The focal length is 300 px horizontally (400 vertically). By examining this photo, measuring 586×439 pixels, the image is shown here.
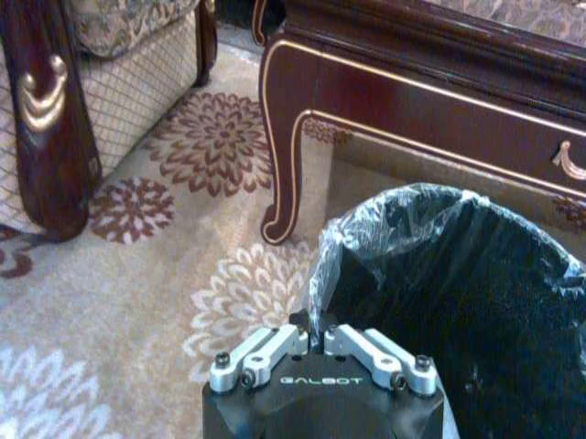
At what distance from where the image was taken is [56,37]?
55.8cm

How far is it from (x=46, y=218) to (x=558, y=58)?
3.296 feet

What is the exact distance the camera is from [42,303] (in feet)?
1.991

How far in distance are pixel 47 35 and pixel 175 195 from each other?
0.397 meters

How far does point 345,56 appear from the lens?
1.859ft

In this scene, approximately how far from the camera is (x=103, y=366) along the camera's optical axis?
557 millimetres

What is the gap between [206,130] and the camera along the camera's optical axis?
111.1 centimetres

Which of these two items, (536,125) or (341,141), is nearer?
(536,125)

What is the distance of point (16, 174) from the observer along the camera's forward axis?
0.567 meters

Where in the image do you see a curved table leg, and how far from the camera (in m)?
(279, 174), 0.705 m

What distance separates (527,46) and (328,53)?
33.3cm

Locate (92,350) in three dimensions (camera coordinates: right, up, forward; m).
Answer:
(-0.396, -0.191, 0.569)

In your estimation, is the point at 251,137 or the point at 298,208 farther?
the point at 251,137

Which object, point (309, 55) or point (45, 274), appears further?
point (45, 274)

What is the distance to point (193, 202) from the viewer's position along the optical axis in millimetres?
866

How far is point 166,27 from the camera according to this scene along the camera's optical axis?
36.34 inches

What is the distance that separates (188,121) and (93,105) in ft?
1.422

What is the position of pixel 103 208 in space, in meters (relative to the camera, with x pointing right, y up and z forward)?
(-0.517, 0.022, 0.789)
